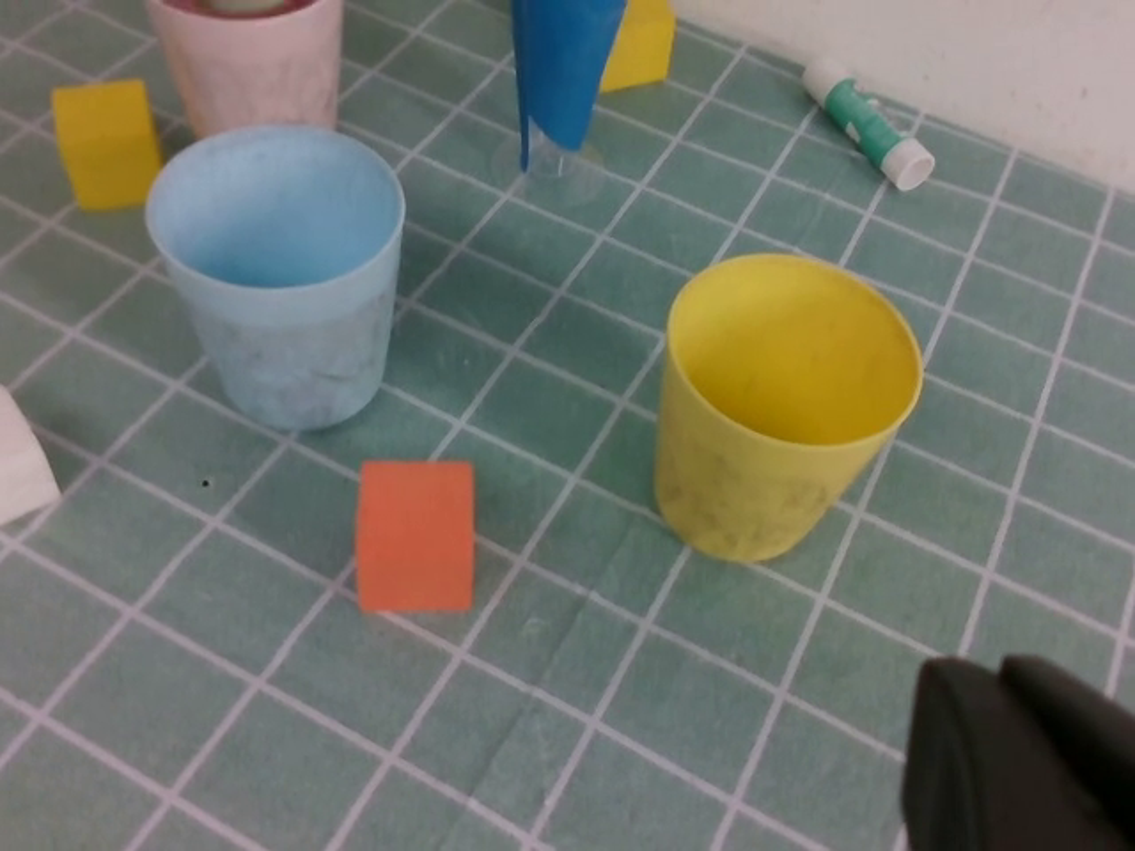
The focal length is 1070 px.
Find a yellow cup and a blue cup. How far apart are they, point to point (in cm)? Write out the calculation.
Yellow cup: at (793, 367), depth ≈ 37.8 cm
Blue cup: at (273, 222), depth ≈ 38.7 cm
Offset across the image ≈ 19.2 cm
Depth offset = 38.7 − 37.8 = 0.9 cm
Straight-line distance = √(offset across the image² + depth offset²) = √(19.2² + 0.9²) = 19.2 cm
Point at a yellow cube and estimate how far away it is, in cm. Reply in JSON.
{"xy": [103, 119], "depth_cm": 43.1}
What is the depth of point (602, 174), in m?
0.51
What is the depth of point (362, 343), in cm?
36.5
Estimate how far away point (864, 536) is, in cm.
39.6
